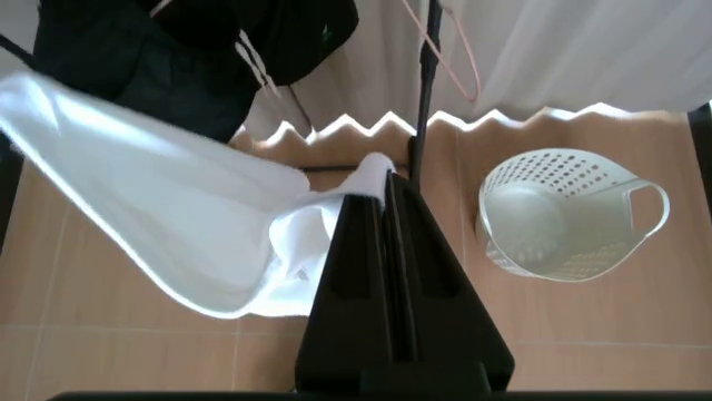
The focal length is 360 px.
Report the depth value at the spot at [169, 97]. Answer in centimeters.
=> 55.6 cm
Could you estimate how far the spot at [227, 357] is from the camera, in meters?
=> 1.339 m
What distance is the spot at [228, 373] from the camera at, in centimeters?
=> 132.3 cm
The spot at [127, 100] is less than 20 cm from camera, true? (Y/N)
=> N
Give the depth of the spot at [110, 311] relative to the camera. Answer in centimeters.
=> 142.6 cm
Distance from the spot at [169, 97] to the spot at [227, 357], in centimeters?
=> 109.0 cm
